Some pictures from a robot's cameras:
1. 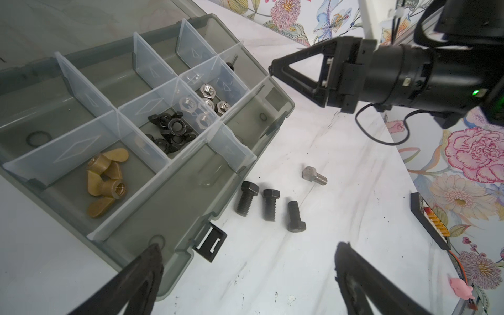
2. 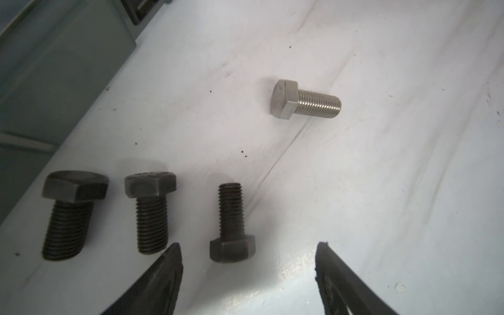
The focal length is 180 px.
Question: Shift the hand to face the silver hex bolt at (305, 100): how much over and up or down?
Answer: Right by 4 centimetres, up by 6 centimetres

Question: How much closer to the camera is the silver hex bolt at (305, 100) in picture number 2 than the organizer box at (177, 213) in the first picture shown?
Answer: 8 centimetres

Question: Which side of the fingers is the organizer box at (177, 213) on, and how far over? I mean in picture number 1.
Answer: Left by 8 centimetres

